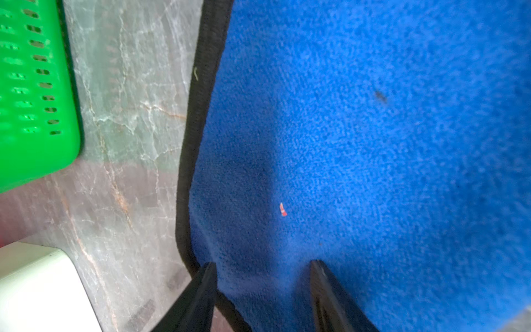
fingertips to the blue cloth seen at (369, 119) (cm) ... 8
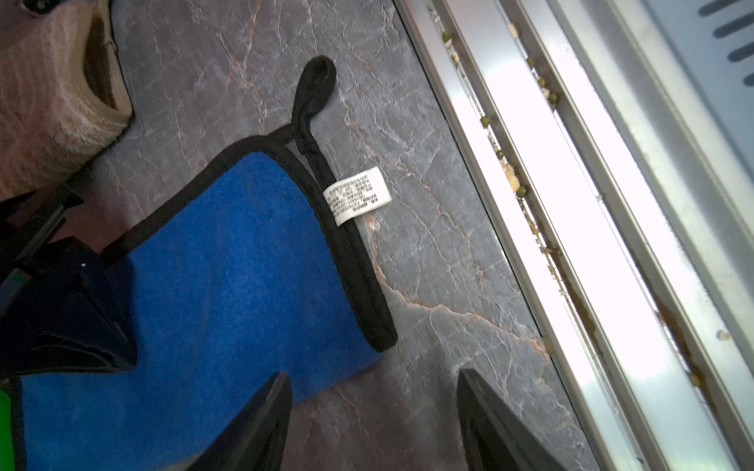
fingertips to the white tag (cm) ... 9
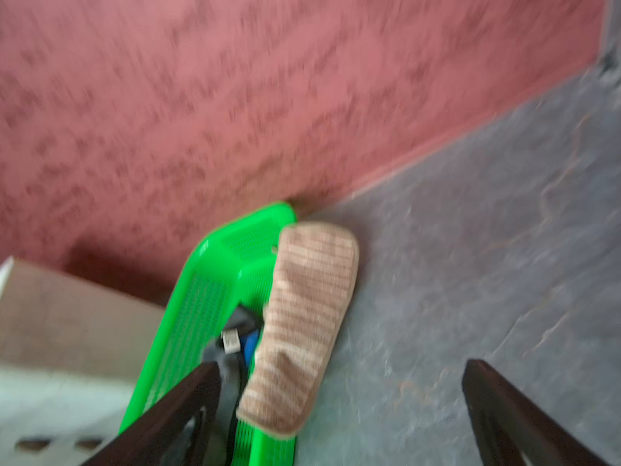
fingertips to the cloth seen at (317, 248) (cm) ... 27
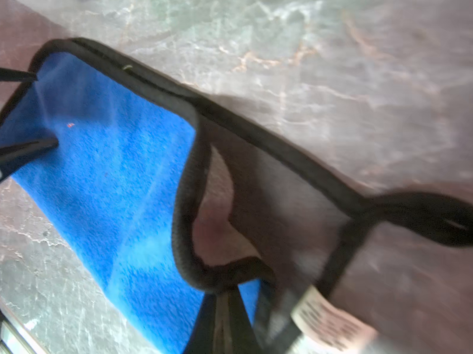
fingertips to the small white label seen at (338, 333) (cm) ... 6
